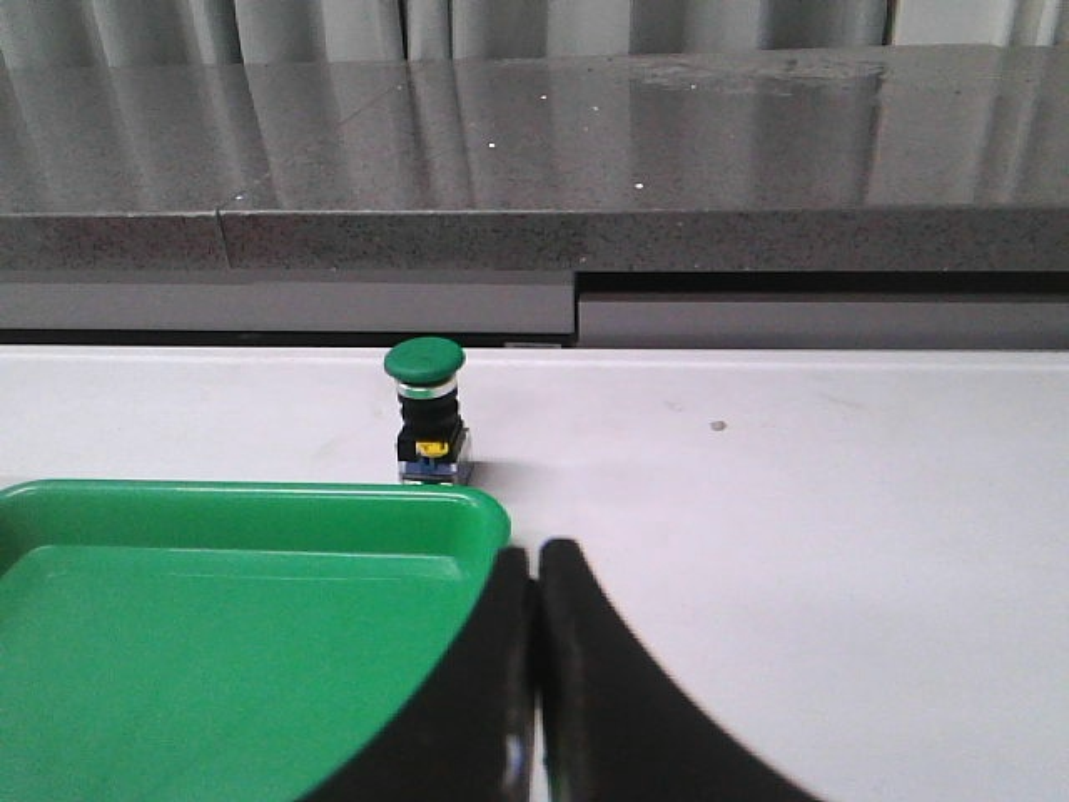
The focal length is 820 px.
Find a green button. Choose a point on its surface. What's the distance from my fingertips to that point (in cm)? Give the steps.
Where the fingertips would meet: at (550, 607), depth ≈ 11.7 cm
Green button: at (425, 360), depth ≈ 38.3 cm
Forward = object depth - fingertip depth = 38.3 - 11.7 = 26.6 cm
Right of the fingertips ≈ -5.2 cm
Down from the fingertips ≈ -4.2 cm
Total distance = sqrt(forward^2 + right^2 + down^2) = sqrt(26.6^2 + (-5.2)^2 + (-4.2)^2) = 27.4 cm
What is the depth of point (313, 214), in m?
0.514
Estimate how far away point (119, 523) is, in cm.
38.9
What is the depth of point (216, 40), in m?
1.018
